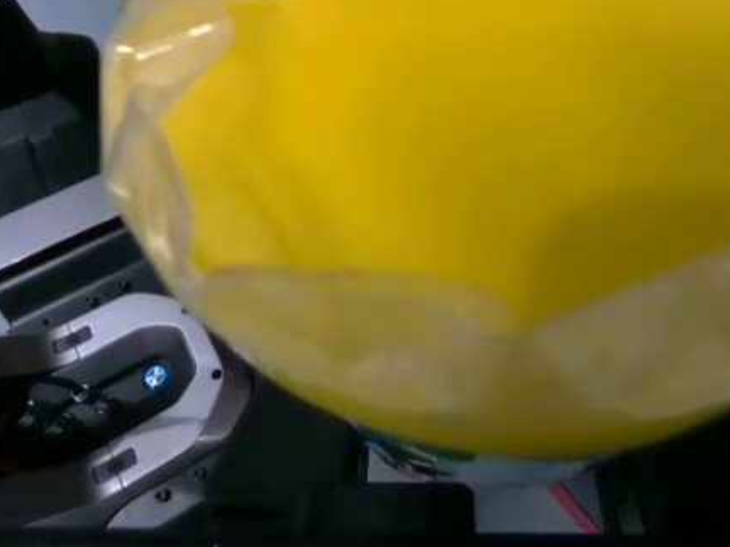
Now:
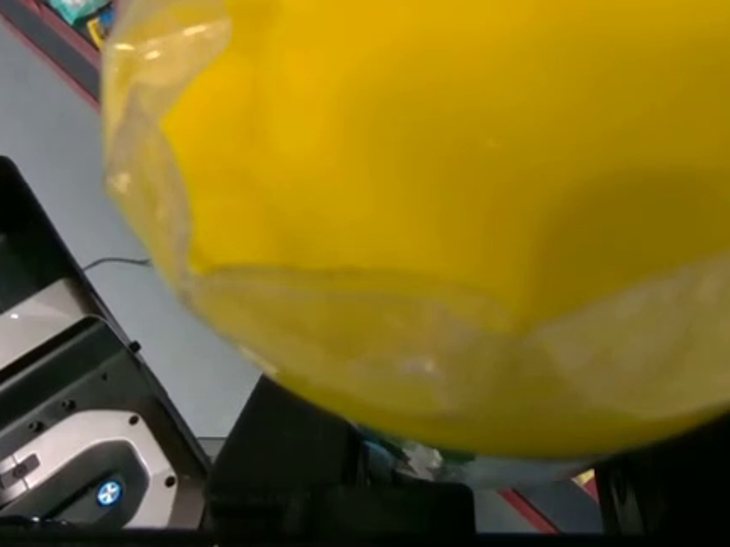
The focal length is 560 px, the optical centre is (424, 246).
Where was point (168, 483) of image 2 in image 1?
[214, 376]
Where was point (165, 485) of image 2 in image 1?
[211, 377]
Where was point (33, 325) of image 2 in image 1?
[99, 203]
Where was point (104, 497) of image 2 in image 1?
[150, 379]
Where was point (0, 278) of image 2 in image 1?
[73, 153]
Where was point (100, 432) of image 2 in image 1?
[153, 316]
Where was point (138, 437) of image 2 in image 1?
[188, 326]
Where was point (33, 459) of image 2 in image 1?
[86, 331]
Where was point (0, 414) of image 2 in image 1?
[60, 283]
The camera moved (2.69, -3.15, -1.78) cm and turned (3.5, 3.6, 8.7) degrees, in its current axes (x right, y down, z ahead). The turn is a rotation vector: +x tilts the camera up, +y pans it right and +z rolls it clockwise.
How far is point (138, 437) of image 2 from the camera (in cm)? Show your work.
In image 1: (188, 326)
Lens distortion: small
Corrected for the turn = (188, 326) rotated by (-3.5, -3.6, -8.7) degrees = (160, 403)
Parallax in y = 403 − 437 = -34 px
Pixels from centre = 403 − 246 = 157 px
Depth = (focal length × move down − pixels from centre × move ahead) ÷ parallax = (560 × (-3.15) − 157 × (-1.78)) ÷ (-34) = (-1764 − (-279.46)) ÷ (-34) = -1484.54 ÷ (-34) = 43.7 cm
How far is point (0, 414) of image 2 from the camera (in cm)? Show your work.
In image 1: (60, 283)
Lens distortion: small
Corrected for the turn = (60, 283) rotated by (-3.5, -3.6, -8.7) degrees = (17, 380)
Parallax in y = 380 − 414 = -34 px
Pixels from centre = 380 − 246 = 134 px
Depth = (focal length × move down − pixels from centre × move ahead) ÷ parallax = (560 × (-3.15) − 134 × (-1.78)) ÷ (-34) = (-1764 − (-238.52)) ÷ (-34) = -1525.48 ÷ (-34) = 44.9 cm
